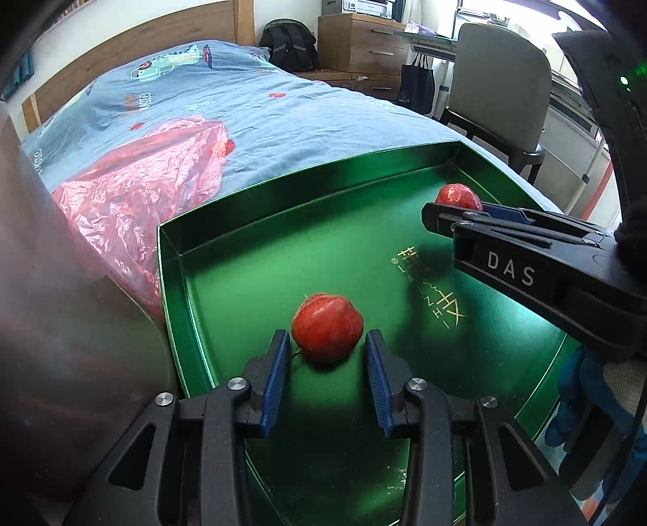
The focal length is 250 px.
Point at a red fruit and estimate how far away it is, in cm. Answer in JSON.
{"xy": [326, 324], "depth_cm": 10.6}
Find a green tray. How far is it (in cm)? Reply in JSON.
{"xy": [340, 227], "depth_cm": 17.6}
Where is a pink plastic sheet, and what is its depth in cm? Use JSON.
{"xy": [162, 174], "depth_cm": 21.4}
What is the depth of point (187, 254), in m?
0.160
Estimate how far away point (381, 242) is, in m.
0.168
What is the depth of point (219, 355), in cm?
12.2
